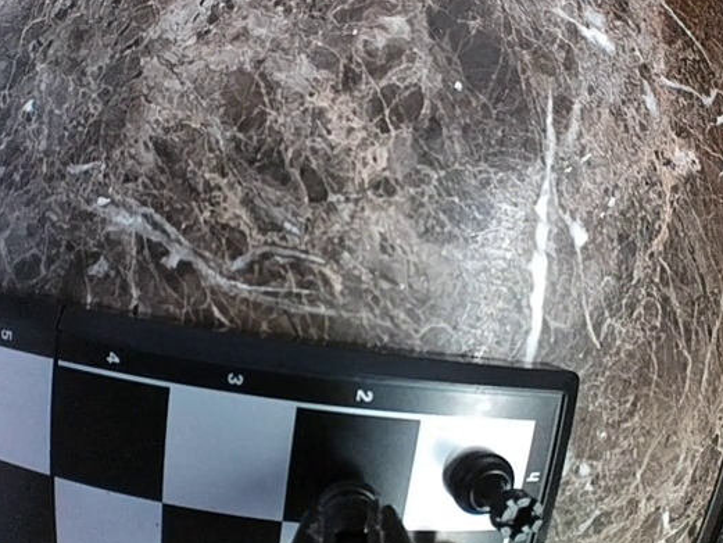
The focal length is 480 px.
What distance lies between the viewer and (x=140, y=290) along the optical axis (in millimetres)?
123

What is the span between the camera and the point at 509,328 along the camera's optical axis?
138mm

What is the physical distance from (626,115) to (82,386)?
0.19m

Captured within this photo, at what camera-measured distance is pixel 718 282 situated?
0.500ft

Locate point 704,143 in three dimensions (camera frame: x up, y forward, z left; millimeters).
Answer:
(52, 155, -140)

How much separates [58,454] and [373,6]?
0.16m

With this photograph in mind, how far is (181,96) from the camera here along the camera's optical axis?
0.13 m

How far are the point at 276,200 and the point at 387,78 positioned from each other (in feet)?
0.17

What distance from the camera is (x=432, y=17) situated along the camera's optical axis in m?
0.14

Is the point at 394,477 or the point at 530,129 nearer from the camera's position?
the point at 394,477

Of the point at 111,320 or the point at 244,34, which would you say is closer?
the point at 111,320

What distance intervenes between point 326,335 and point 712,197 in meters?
0.16

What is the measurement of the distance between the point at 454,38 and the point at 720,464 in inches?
7.81

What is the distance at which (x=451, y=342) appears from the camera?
0.443 feet

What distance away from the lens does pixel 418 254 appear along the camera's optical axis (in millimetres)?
135

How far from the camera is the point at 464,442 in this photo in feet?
0.39

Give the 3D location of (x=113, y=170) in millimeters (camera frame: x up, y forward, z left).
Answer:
(30, 123, 72)

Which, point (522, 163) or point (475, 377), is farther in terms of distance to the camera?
point (522, 163)

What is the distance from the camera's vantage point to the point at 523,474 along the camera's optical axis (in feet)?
0.39

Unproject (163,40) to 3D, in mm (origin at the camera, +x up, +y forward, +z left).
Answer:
(71, 126, 60)

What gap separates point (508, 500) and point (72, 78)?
0.549 feet
